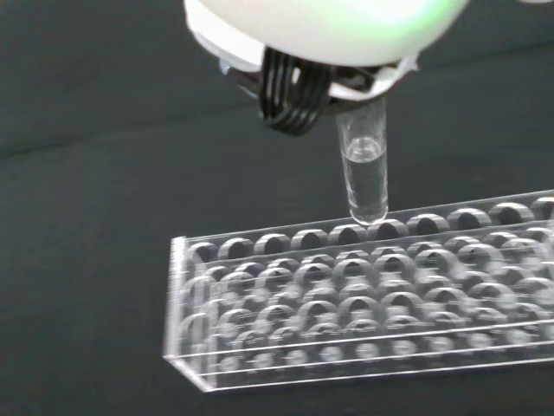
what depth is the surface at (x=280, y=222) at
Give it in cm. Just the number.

42.3

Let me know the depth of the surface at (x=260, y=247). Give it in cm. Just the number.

39.8

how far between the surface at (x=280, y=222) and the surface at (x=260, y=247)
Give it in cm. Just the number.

3.5

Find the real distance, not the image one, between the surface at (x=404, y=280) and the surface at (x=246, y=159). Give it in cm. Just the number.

17.6

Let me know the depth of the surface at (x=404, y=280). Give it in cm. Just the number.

37.3

